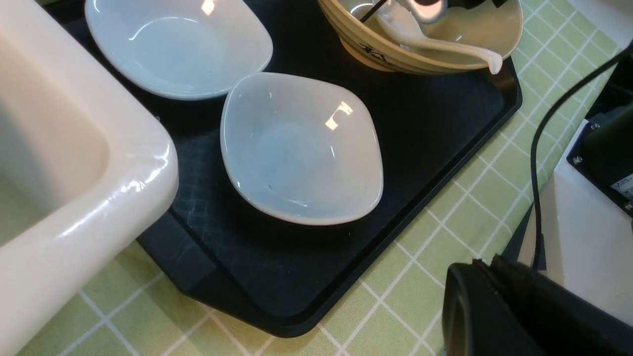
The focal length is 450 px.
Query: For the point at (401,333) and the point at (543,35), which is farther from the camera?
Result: The point at (543,35)
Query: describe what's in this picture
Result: A wrist-camera view of two white bowls on a black tray over a green tiled surface, with a tan bowl holding a white spoon at the top, the rounded corner of a white basin at left, and black gripper parts at the lower right.
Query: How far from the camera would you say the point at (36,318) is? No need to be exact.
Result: Around 134 mm
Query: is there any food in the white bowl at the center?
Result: No, the white bowl at the center is empty.
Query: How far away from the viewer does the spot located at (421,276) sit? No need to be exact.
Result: Around 349 mm
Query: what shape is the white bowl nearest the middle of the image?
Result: Square with rounded corners
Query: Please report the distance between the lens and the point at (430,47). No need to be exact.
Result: Around 399 mm
